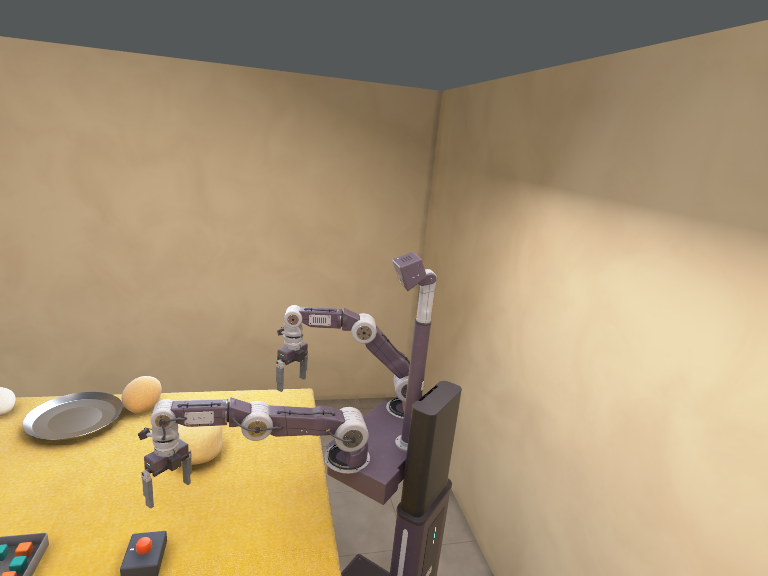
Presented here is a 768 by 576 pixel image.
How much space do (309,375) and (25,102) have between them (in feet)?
8.276

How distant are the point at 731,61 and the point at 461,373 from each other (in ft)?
6.612

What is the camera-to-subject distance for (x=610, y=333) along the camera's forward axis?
5.276ft

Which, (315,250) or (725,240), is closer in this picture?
(725,240)

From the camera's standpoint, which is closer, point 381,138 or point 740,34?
point 740,34

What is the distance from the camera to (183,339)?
3.414m

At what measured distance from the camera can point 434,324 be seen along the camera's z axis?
332.5 centimetres

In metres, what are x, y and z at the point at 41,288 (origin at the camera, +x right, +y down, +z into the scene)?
(-2.250, 0.003, 3.102)

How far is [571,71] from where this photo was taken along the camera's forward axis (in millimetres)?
1847

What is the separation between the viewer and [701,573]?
125.6 centimetres

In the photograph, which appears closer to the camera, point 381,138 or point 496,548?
point 496,548

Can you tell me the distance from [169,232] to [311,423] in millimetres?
2270

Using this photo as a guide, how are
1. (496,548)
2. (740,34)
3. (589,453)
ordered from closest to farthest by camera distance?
(740,34), (589,453), (496,548)

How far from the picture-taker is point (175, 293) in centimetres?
329.9

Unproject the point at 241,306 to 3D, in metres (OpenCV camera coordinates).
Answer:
(-1.035, 0.134, 3.431)

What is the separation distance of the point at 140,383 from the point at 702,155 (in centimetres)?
229.0

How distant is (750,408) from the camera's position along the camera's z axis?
1137mm

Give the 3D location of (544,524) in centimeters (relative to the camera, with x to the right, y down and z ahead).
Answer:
(66.9, 98.5, 196.7)

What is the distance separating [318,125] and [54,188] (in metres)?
1.692

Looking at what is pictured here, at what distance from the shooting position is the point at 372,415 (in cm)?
176.4

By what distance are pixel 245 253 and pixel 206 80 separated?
112.2 cm

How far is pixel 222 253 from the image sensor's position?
129.26 inches

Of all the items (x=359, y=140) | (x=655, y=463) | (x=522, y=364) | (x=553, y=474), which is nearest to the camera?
(x=655, y=463)
